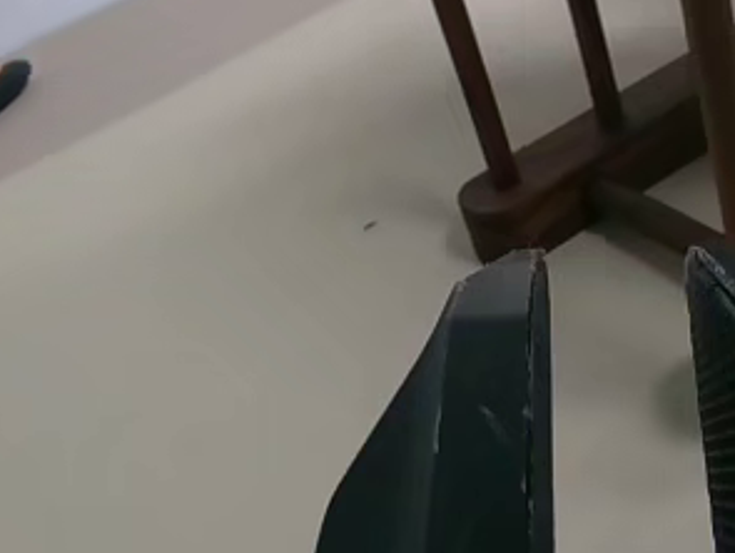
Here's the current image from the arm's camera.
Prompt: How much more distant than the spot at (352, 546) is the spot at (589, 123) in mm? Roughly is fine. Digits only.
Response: 207

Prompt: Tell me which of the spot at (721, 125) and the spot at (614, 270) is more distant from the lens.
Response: spot at (614, 270)

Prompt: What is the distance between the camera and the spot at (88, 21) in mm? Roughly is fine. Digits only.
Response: 635

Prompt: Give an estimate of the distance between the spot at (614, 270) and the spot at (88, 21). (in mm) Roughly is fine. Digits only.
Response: 481

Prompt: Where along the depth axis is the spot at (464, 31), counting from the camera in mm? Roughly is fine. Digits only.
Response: 241

